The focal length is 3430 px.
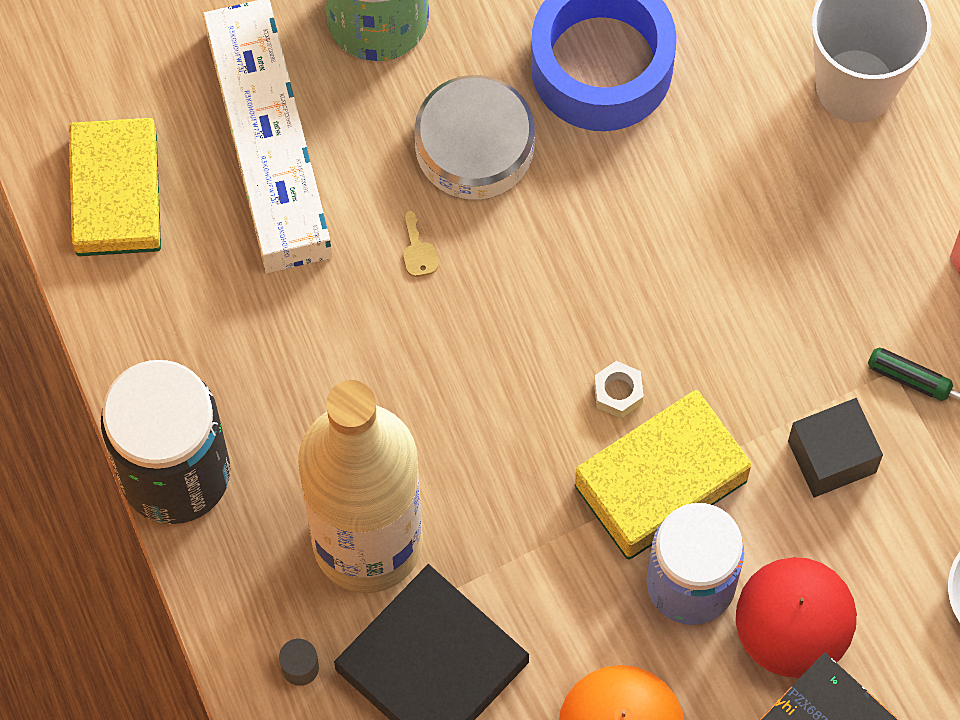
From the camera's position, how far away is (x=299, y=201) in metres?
2.401

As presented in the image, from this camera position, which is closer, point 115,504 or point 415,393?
point 415,393

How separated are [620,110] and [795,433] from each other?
10.50 inches

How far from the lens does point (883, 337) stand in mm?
2408

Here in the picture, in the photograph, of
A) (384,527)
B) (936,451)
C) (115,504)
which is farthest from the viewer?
(115,504)

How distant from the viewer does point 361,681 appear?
2.299 meters

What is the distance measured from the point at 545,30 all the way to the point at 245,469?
37.7 centimetres

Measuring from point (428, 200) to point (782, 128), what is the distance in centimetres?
25.9

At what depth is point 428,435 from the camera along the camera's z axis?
93.89 inches

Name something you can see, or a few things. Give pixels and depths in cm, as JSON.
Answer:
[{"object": "box", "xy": [267, 136], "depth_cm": 241.7}, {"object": "bottle", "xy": [361, 491], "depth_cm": 215.4}]

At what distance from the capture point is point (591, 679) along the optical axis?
2.263 metres

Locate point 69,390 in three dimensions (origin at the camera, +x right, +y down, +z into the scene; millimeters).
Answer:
(-398, 30, 3330)

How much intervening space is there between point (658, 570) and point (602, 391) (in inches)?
6.46

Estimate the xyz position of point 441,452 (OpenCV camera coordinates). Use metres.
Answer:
(-0.027, 0.064, 2.381)

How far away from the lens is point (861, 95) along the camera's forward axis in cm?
239.5

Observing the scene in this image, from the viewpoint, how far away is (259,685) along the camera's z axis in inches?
91.64

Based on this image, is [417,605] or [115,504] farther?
[115,504]

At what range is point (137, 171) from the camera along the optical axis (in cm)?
242.1
